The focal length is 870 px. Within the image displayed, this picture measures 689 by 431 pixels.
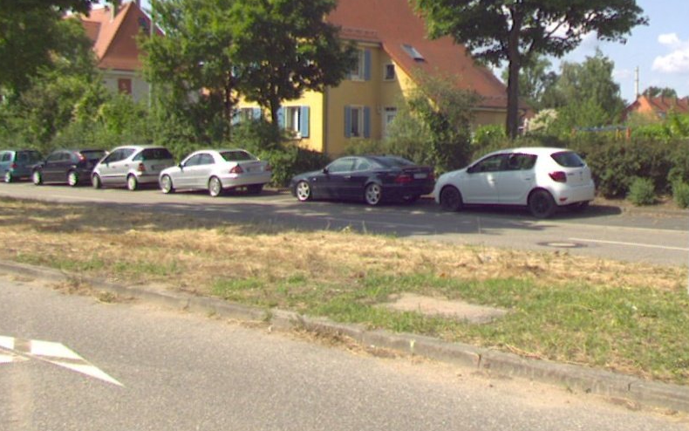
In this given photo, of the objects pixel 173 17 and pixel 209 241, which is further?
pixel 173 17

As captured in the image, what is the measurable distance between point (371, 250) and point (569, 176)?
33.9ft

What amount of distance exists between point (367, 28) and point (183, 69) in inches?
502

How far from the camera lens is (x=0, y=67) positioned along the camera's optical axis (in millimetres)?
42048

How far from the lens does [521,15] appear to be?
22.8 m

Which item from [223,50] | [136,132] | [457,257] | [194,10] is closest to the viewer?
[457,257]

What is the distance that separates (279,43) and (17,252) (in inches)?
869

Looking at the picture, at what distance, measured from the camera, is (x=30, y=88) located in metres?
43.6

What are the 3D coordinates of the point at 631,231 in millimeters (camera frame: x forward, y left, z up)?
(15673, -5255, -293)

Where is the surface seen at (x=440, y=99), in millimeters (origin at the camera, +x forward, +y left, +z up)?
(24912, -2822, 3278)

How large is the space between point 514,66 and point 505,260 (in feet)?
52.6

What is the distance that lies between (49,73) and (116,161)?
1197 cm

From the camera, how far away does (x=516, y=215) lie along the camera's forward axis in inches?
777

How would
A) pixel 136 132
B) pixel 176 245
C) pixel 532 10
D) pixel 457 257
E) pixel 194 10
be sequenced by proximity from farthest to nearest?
1. pixel 136 132
2. pixel 194 10
3. pixel 532 10
4. pixel 176 245
5. pixel 457 257

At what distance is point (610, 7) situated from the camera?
75.6 feet

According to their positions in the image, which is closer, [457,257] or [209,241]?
[457,257]

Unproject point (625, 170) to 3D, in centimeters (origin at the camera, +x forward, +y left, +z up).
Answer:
(2081, -687, 106)

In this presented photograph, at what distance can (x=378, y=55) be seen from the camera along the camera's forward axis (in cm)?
4258

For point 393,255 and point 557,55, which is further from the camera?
point 557,55

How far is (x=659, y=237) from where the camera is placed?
14.4m

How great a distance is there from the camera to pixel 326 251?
997 centimetres

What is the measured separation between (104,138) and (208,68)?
800 cm

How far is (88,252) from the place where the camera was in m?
10.1
